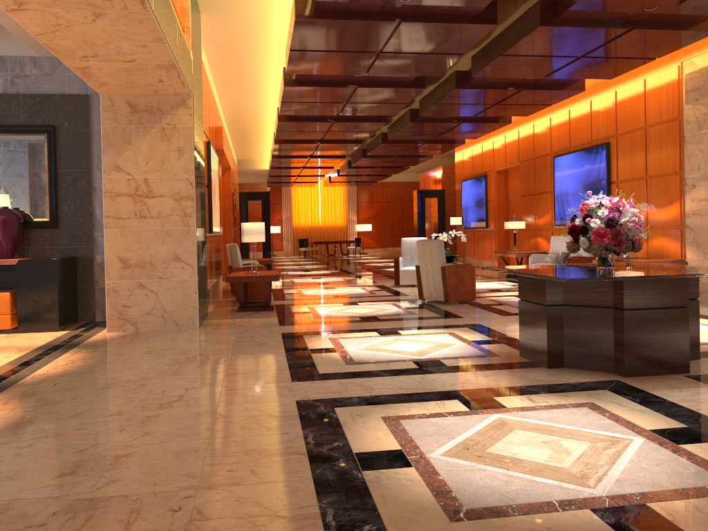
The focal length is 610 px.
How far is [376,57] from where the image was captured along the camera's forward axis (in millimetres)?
7755

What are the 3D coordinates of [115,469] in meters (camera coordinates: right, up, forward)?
(-1.12, -1.08, 2.89)

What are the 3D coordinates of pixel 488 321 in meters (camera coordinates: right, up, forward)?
(1.61, -0.96, 7.32)

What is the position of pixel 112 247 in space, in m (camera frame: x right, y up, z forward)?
(-2.79, -0.08, 7.07)

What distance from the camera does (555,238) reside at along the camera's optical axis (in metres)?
12.3

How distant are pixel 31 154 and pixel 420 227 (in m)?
14.4

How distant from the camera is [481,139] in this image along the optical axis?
17.0m

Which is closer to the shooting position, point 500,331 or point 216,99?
point 500,331

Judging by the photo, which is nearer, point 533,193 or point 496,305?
point 496,305

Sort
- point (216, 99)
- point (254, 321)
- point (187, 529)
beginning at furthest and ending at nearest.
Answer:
point (216, 99) > point (254, 321) > point (187, 529)

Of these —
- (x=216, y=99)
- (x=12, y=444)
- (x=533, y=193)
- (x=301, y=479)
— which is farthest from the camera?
(x=533, y=193)

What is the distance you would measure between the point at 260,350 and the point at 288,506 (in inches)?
133

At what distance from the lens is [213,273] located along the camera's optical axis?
412 inches

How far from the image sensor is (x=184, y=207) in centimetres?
719

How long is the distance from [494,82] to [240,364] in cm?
640

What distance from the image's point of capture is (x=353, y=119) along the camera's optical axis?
12163mm

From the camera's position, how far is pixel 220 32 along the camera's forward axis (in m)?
9.29

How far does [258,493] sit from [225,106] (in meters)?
13.0

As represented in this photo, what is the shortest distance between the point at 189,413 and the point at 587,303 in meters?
2.99

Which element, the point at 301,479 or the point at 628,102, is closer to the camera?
the point at 301,479

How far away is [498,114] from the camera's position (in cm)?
1166

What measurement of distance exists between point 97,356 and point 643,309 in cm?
468

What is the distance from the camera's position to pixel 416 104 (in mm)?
14787
